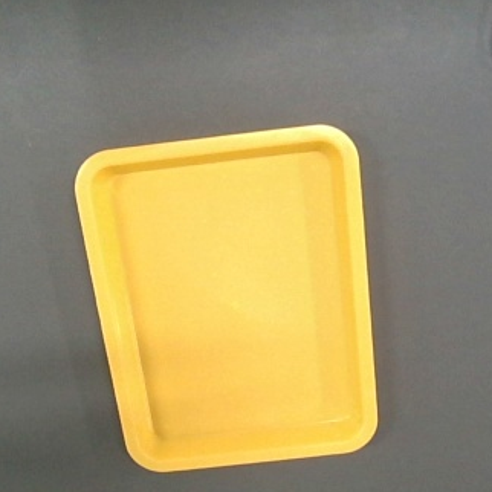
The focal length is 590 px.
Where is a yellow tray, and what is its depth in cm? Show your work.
Location: (110, 174)
Edge pixels: (213, 138), (249, 463)
Size in pixels = √((249 − 213)² + (463 − 138)²) = 327 px
Real size ≈ 33.3 cm
Depth = focal length × real size ÷ size in pixels = 590 × 33.3 ÷ 327 = 60.1 cm
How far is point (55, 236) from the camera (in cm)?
59.3
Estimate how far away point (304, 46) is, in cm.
54.4
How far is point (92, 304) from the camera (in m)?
0.611
